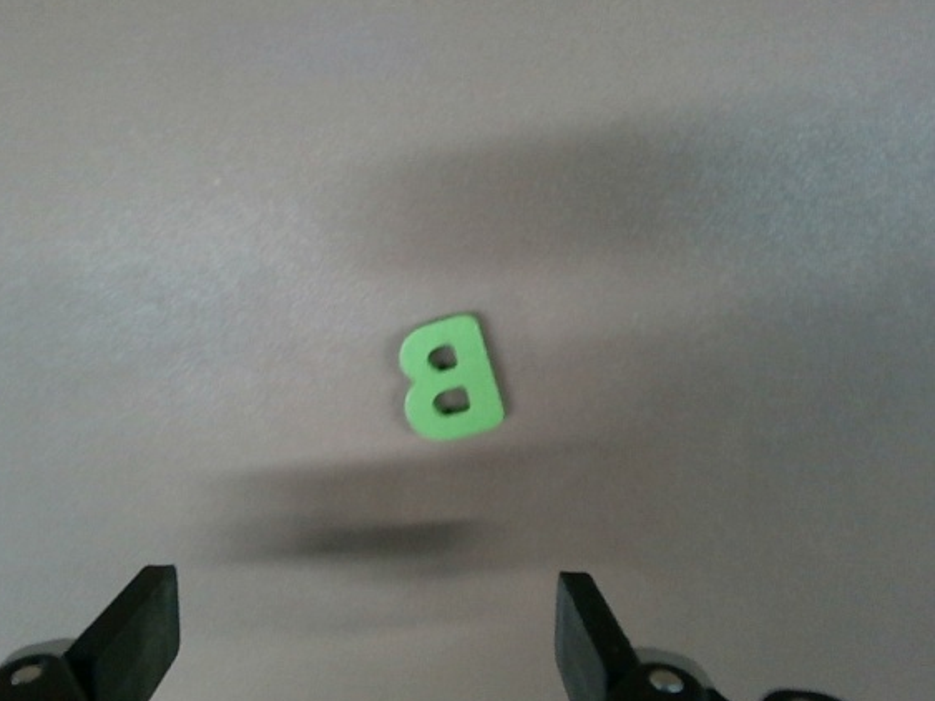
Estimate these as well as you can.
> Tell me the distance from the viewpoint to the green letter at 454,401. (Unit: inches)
Around 6.9 in.
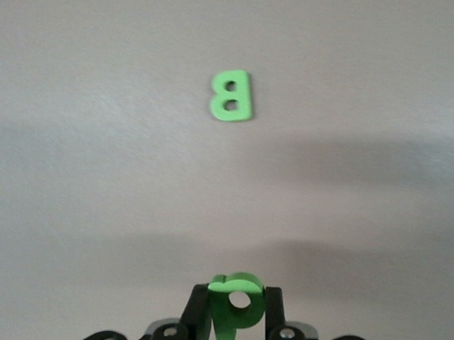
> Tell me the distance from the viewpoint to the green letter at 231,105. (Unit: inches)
Around 8.6 in.
